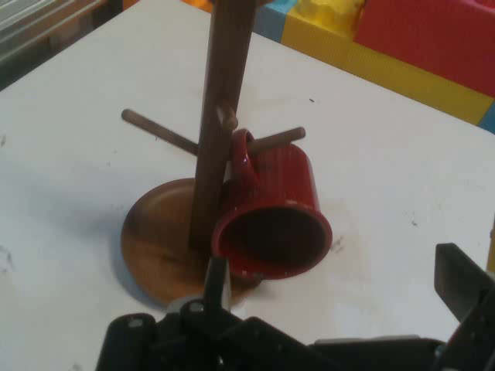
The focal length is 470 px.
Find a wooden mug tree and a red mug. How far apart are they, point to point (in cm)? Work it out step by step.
Wooden mug tree: at (168, 226), depth ≈ 46.1 cm
Red mug: at (272, 232), depth ≈ 45.2 cm
Offset across the image ≈ 10.2 cm
Depth offset = 46.1 - 45.2 = 0.9 cm
Total distance = √(offset across the image² + depth offset²) = √(10.2² + 0.9²) = 10.2 cm
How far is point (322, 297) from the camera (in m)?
0.45
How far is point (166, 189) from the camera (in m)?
0.48
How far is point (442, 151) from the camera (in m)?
0.62
